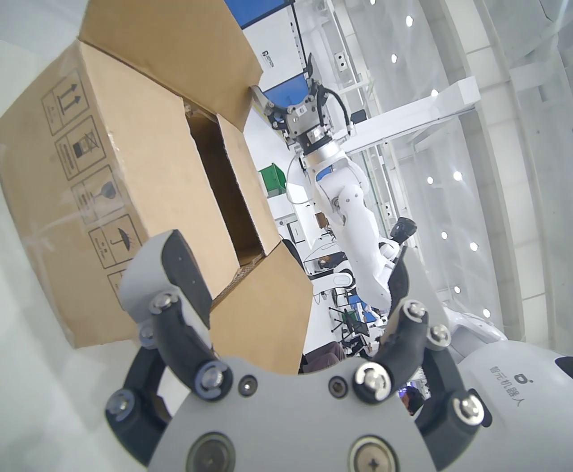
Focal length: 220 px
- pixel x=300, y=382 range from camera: 5.8cm
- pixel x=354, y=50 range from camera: 485.7cm
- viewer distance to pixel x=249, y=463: 4.3cm
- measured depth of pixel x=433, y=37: 378.4cm
